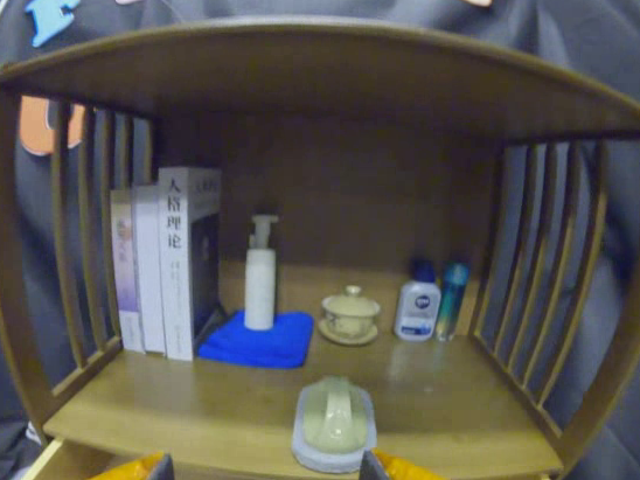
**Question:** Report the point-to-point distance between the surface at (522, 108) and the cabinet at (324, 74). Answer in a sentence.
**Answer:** It comes to 19.7 centimeters.

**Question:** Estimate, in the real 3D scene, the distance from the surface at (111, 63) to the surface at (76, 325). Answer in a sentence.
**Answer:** I get 31.4 centimeters.

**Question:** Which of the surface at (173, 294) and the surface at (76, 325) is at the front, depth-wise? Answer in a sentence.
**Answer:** That would be the surface at (76, 325).

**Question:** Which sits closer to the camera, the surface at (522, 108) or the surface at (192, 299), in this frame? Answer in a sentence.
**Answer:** The surface at (522, 108) is nearer the lens.

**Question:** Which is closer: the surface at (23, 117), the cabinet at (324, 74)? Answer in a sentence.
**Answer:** The cabinet at (324, 74) is nearer the lens.

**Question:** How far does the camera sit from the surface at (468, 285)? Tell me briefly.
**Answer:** Around 56.9 centimeters.

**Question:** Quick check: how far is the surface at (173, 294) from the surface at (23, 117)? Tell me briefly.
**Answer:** About 86.2 centimeters, straight-line.

